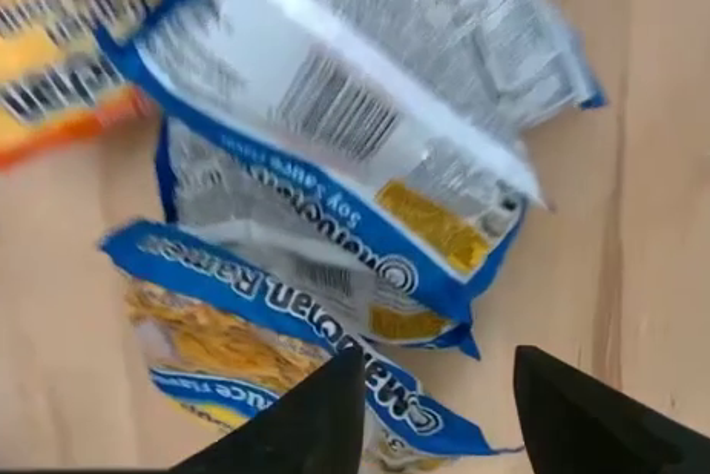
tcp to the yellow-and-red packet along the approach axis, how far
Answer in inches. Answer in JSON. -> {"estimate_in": 3.8}
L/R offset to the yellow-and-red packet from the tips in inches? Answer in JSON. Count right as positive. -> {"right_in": -5.5}
